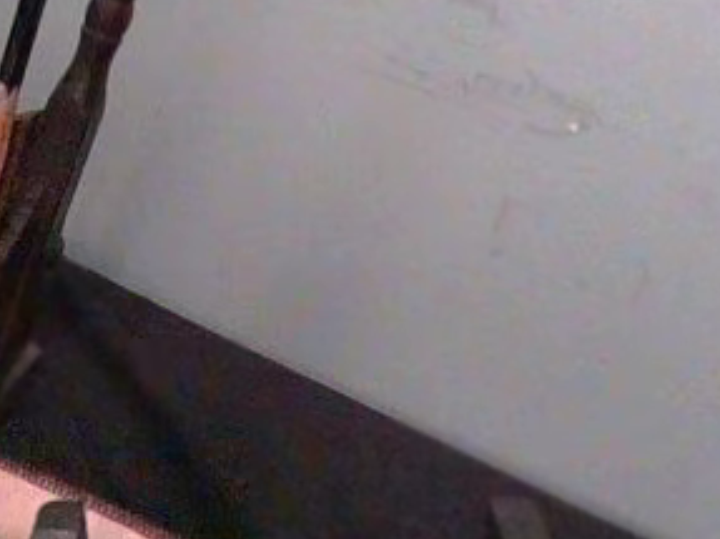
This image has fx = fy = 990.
How far into the scene is the spot at [274, 106], counting from the camera in centimeters? Tell me briefly.
41.8 centimetres.
Along the viewing direction, how far away is the spot at [324, 527] in centimeters? Tell me briefly.
I'd estimate 36.9 centimetres.
What's the camera depth reading for the spot at [11, 266] in centimeters? Tell me briefly.
It's about 27.2 centimetres away.
